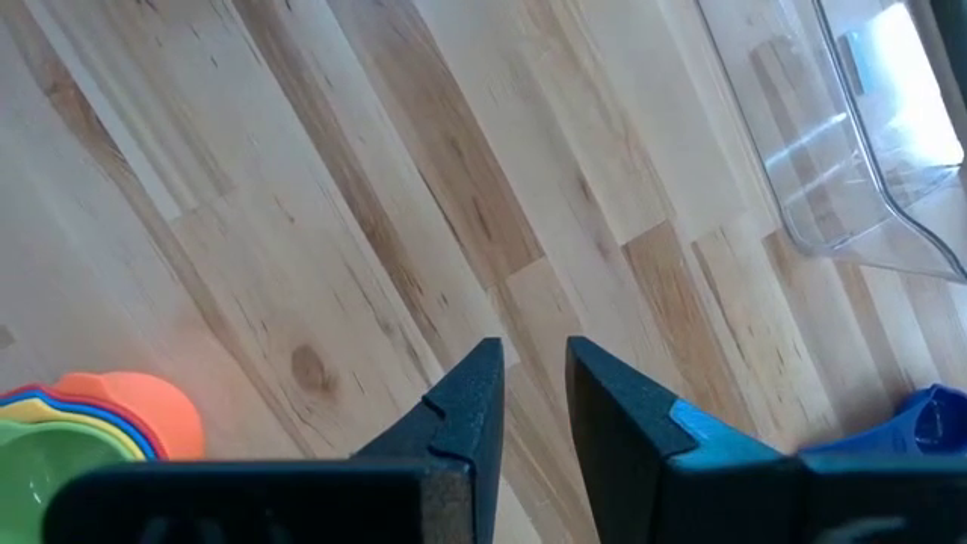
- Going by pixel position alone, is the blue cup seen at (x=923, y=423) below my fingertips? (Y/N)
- Y.
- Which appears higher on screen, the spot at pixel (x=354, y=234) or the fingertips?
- The spot at pixel (x=354, y=234) is higher in the 2D image.
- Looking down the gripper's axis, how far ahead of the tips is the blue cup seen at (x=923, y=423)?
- Still 19.2 cm.
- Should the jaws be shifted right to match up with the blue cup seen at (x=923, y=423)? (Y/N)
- Y
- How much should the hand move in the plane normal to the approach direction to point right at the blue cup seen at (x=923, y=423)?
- Move 29.7 cm right and 16.7 cm down.
